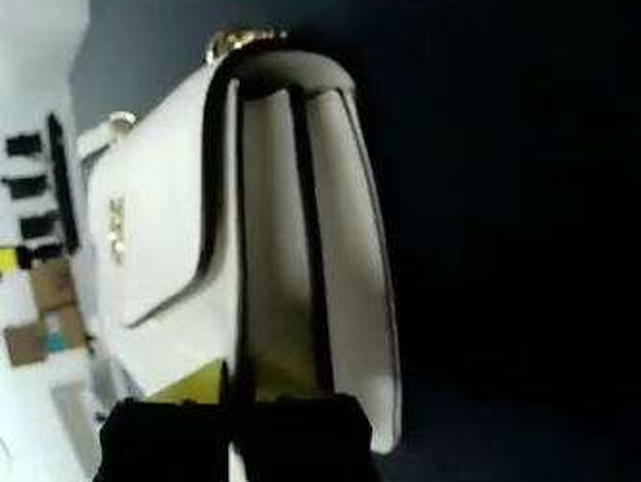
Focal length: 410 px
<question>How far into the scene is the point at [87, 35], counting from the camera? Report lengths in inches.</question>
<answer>About 16.9 inches.</answer>
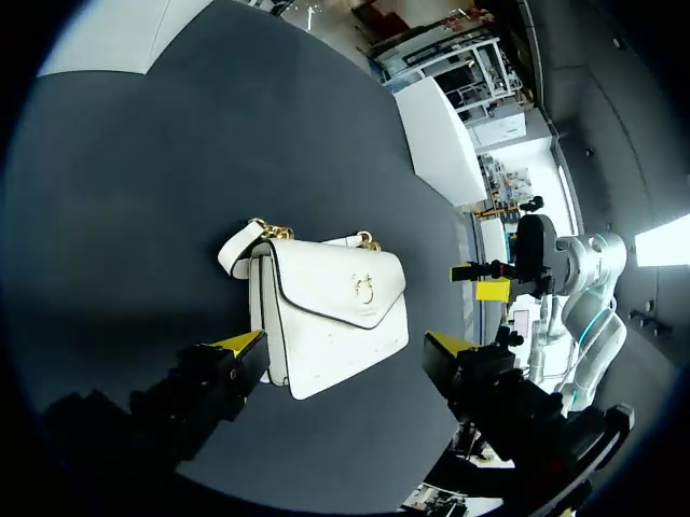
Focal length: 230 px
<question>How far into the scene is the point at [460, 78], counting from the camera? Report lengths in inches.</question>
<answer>About 93.8 inches.</answer>
